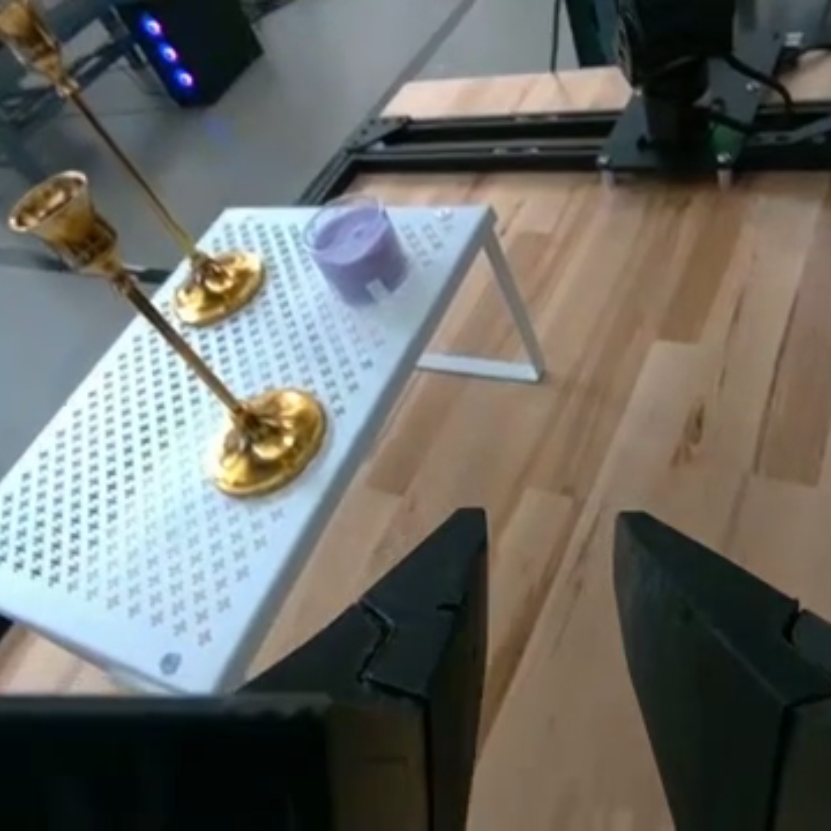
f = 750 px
* **sideways and up-down end effector shift to the gold stem at (121, 280):** left: 6 inches, then up: 0 inches
* **sideways move to the tall candle stick holder at (225, 285):** left: 7 inches
* **the tall candle stick holder at (225, 285) depth estimate:** 19 inches
